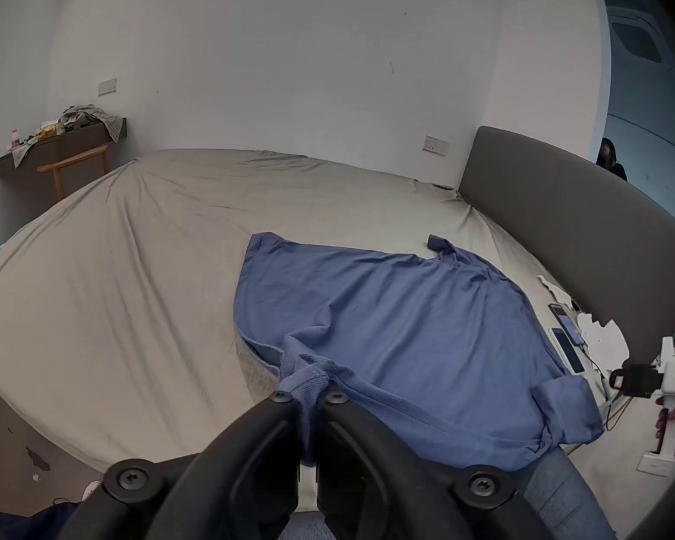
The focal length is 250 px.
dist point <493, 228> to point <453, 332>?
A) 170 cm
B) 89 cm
B
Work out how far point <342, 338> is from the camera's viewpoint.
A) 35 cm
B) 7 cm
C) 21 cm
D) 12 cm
A
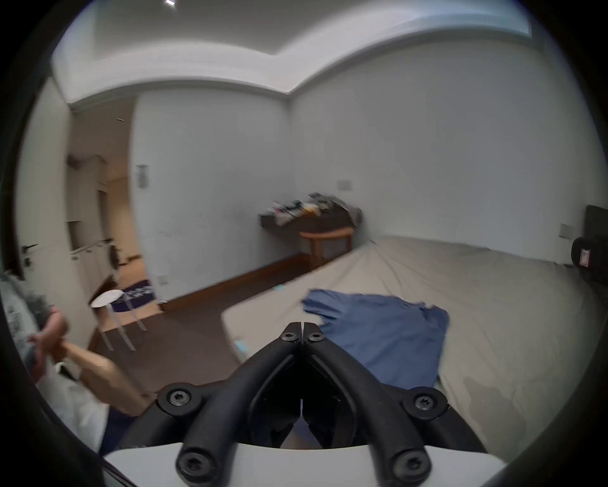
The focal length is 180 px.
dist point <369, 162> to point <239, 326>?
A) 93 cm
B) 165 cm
B
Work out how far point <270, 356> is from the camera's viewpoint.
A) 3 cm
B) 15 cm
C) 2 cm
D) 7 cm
D
